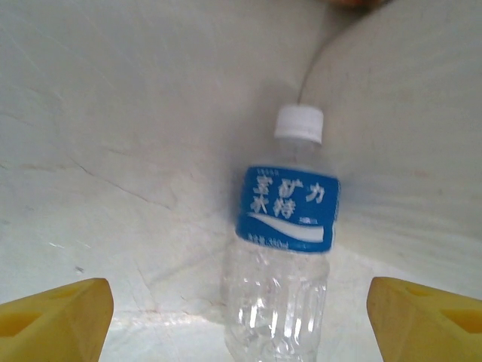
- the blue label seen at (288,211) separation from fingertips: 7.8 centimetres
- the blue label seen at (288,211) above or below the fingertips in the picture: above
